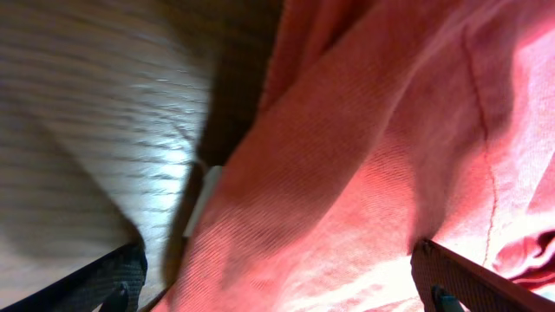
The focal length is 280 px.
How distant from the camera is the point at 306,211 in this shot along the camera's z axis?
67 millimetres

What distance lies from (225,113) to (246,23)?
0.078 ft

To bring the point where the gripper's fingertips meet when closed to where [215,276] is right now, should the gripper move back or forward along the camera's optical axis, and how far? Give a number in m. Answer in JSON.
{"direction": "back", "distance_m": 0.020}

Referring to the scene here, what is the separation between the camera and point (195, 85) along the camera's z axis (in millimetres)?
71

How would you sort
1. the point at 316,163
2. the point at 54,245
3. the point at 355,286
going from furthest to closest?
the point at 355,286
the point at 54,245
the point at 316,163

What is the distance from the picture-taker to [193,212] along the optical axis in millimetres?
95

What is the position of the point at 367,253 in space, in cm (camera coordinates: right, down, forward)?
(3.2, 3.5, 10.2)

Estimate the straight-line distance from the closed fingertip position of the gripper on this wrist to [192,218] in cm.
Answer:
3.2

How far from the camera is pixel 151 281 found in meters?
0.11

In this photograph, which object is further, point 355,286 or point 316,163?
point 355,286

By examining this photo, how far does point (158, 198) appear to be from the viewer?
87 mm

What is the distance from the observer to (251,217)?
0.07 m

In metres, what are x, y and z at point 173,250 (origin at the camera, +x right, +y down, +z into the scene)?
(-0.039, 0.034, 0.102)

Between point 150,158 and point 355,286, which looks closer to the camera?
point 150,158

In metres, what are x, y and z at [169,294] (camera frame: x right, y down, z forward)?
(-0.044, 0.055, 0.112)

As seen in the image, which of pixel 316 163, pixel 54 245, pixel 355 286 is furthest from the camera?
pixel 355 286

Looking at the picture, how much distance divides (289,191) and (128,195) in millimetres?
50

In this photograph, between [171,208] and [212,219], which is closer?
[212,219]

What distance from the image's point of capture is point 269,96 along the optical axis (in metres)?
0.08

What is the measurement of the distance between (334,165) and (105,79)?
5.5 centimetres

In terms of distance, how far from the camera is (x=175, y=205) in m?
0.09

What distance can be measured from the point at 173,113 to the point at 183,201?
3.2cm

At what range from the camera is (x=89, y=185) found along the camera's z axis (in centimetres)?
7.6

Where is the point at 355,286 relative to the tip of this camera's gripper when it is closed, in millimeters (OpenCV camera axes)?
(33, 21, 22)

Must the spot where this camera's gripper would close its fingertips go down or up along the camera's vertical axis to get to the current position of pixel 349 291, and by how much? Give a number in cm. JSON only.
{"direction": "down", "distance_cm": 2.4}

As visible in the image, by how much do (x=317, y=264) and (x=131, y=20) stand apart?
0.300 feet
